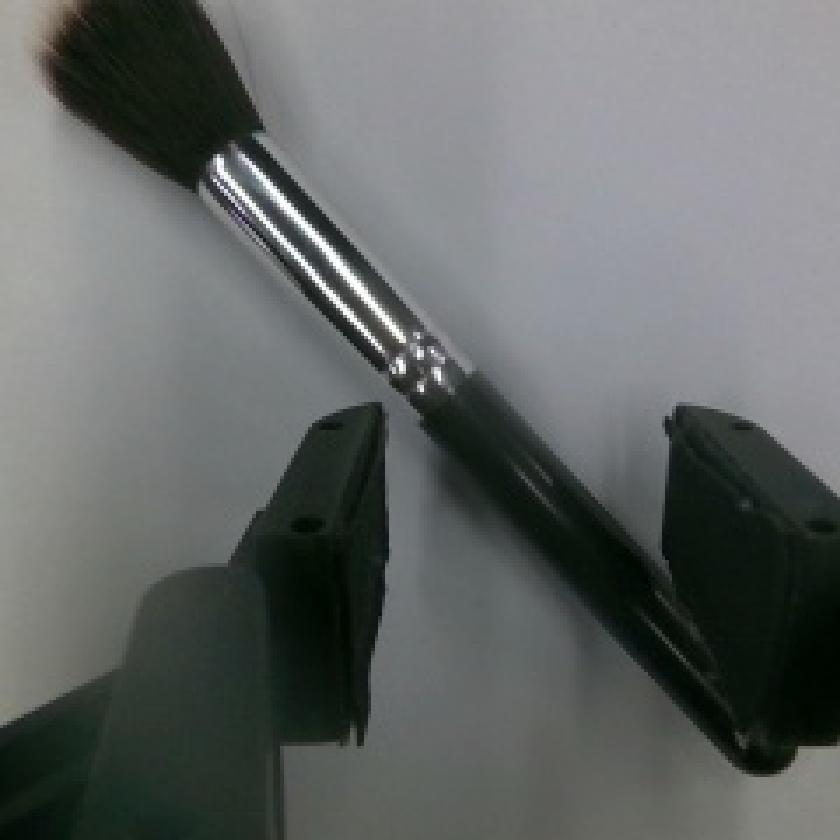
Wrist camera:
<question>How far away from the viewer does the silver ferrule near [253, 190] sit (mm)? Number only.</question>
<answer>108</answer>
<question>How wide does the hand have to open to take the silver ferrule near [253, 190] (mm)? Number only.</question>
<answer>10</answer>
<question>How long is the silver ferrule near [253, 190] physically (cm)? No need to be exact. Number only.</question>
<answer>5</answer>
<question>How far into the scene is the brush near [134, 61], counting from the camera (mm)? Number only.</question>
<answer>102</answer>
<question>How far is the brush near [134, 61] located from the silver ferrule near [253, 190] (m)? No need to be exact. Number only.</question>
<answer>0.02</answer>
